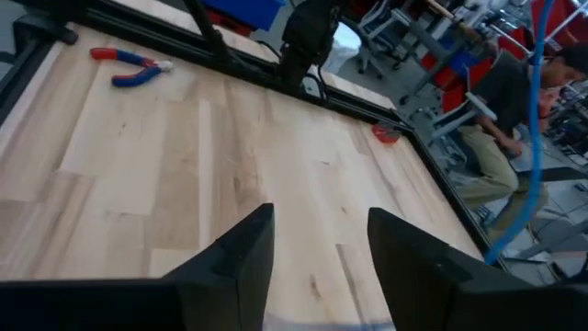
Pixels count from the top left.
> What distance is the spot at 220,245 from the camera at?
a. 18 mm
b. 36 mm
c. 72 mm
c. 72 mm
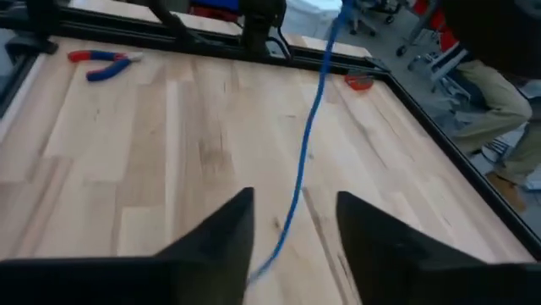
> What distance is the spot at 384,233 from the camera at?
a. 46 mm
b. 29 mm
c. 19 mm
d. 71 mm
d. 71 mm
